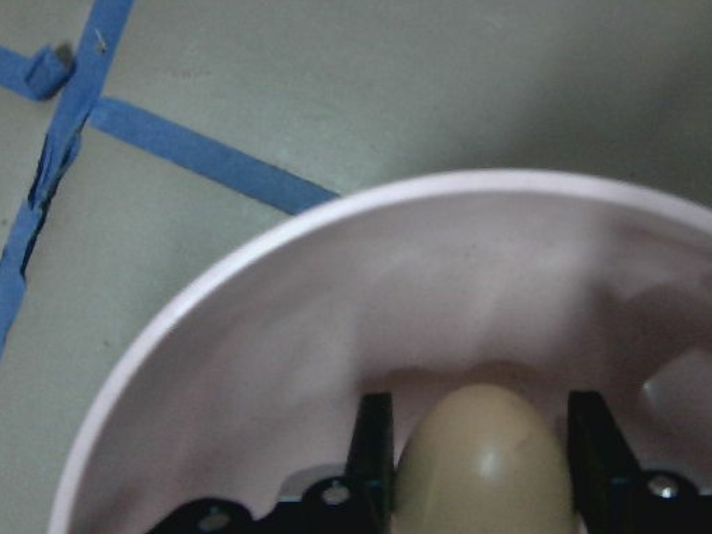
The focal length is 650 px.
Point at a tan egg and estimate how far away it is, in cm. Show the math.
Position in the image: (482, 466)
Endpoints: (402, 459), (566, 459)
Size in pixels = 566 − 402 = 164 px
Physical size ≈ 3.5 cm
Distance = focal length × physical size / size in pixels = 650 × 3.5 / 164 = 13.9 cm
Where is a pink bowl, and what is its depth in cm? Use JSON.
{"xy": [468, 269], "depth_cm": 14.2}
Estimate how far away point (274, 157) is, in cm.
17.1
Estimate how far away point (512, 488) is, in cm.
12.8
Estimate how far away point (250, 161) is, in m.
0.171
